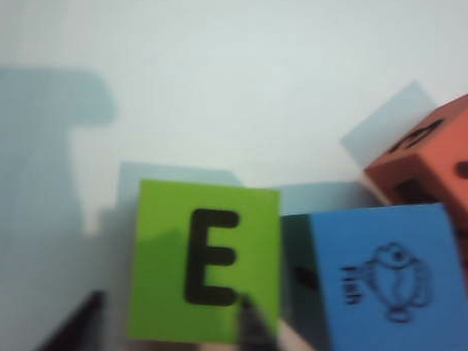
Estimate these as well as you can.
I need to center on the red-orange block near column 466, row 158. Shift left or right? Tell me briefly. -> For the red-orange block near column 466, row 158, it's right.
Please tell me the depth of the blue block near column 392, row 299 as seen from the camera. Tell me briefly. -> Its depth is about 0.156m.
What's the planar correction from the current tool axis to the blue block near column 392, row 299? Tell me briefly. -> The gripper should go 0.068m right and 0.047m down.
